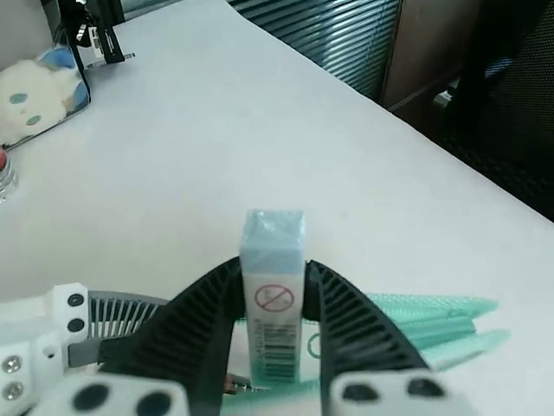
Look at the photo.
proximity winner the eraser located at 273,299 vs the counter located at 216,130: the eraser
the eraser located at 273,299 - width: 1.9 cm
